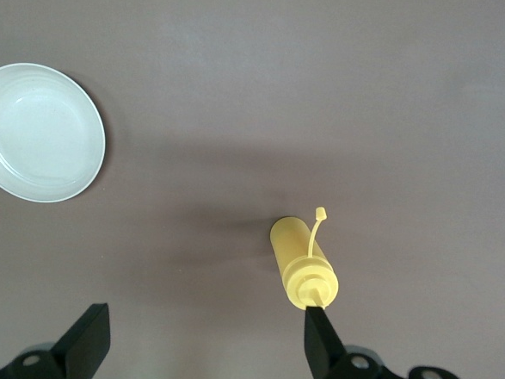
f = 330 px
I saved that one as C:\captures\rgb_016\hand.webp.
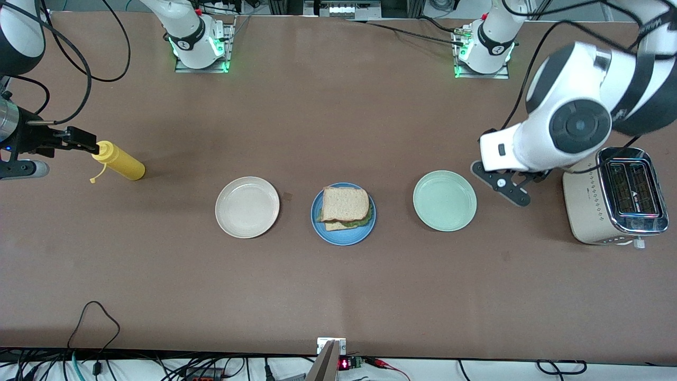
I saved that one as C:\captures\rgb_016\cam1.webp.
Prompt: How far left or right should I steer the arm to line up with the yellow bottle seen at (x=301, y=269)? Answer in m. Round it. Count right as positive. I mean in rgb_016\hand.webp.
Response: 0.09

